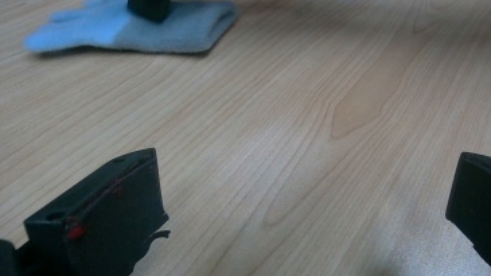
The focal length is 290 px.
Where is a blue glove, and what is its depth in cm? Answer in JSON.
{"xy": [100, 26], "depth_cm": 19.8}
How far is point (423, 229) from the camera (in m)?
0.122
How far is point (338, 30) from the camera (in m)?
0.219
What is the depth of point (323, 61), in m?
0.195
